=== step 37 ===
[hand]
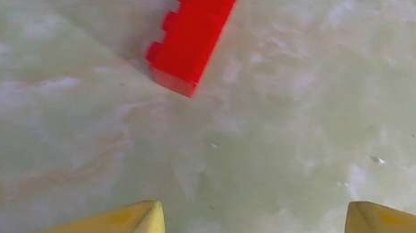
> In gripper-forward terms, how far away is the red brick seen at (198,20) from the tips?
0.079 m.
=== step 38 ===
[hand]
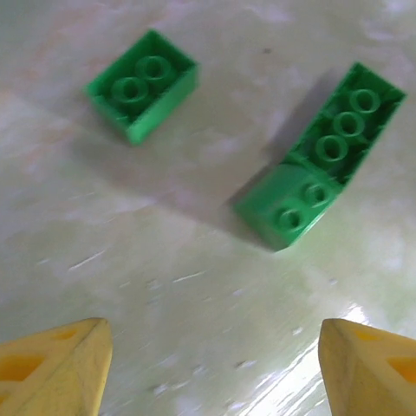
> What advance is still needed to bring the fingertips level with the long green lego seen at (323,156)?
0.086 m.
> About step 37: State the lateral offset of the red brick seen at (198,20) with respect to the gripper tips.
Left 0.025 m.
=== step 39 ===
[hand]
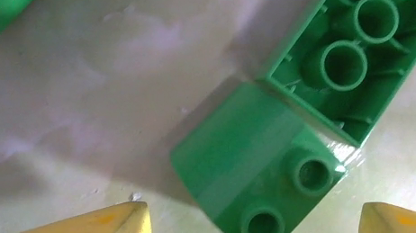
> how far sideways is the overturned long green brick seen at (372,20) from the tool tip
Right 0.033 m.
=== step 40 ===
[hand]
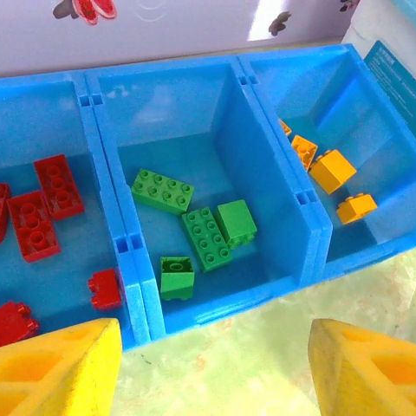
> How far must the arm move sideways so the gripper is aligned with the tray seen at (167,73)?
Left 0.048 m.
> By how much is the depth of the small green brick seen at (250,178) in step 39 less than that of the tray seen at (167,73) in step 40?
0.244 m.
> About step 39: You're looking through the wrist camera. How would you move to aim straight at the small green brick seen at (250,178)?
Left 0.001 m; up 0.013 m.
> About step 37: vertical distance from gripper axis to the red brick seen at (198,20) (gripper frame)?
Up 0.023 m.
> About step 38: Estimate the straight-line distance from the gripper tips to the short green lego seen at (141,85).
0.116 m.
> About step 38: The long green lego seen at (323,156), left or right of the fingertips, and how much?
Right 0.051 m.
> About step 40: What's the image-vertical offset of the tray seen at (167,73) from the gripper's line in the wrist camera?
Up 0.026 m.
